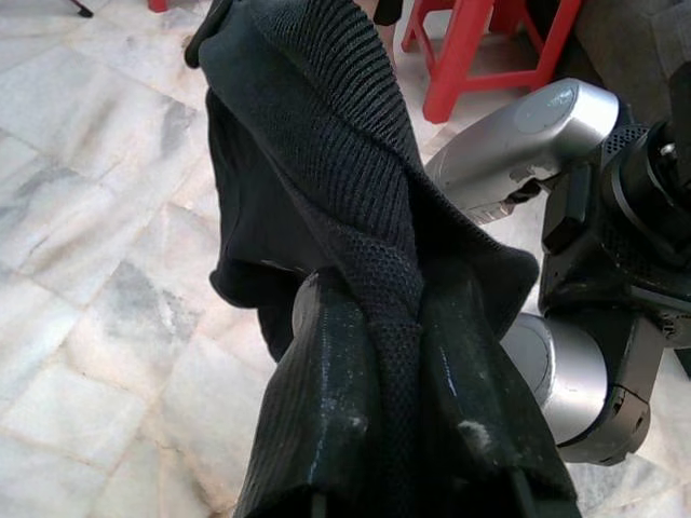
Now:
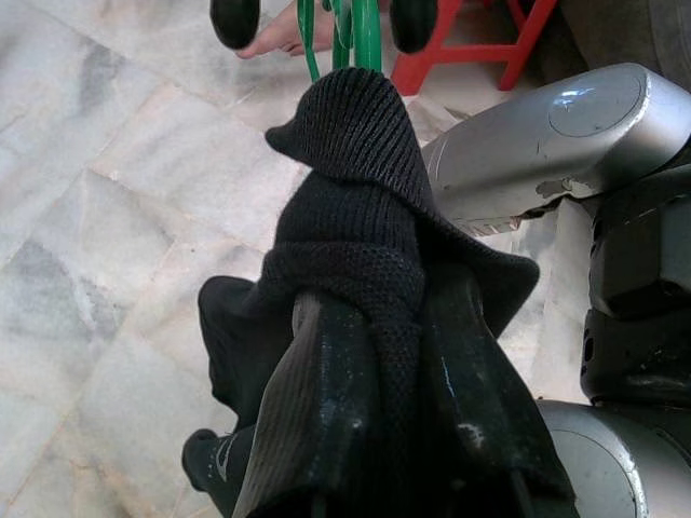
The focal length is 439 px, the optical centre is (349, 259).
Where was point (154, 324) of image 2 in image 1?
[222, 328]
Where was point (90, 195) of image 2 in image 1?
[170, 223]
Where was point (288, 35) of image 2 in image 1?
hidden
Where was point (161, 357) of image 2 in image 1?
[228, 356]
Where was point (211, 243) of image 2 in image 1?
hidden
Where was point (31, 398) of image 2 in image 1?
[125, 389]
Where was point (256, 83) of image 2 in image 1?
hidden
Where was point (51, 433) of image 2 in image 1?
[140, 418]
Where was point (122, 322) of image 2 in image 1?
[196, 326]
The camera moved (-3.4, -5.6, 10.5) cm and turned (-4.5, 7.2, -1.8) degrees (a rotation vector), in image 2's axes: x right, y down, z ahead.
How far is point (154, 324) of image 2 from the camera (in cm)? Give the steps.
Same point in image 1: (222, 328)
Lens distortion: small
With the camera's turn undone = (222, 328) rotated by (4.5, -7.2, 1.8) degrees = (159, 290)
Shift in y = 290 - 324 = -34 px
Pixels from centre = 290 - 259 = 31 px
Depth = (focal length × move down - pixels from centre × move ahead) / shift = (439 × (-5.6) - 31 × 10.5) / (-34) = (-2458.4 - 325.5) / (-34) = -2783.9 / (-34) = 81.9 cm
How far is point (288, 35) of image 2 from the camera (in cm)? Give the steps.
Same point in image 1: hidden, so can't triangulate
Depth ≈ 95.6 cm
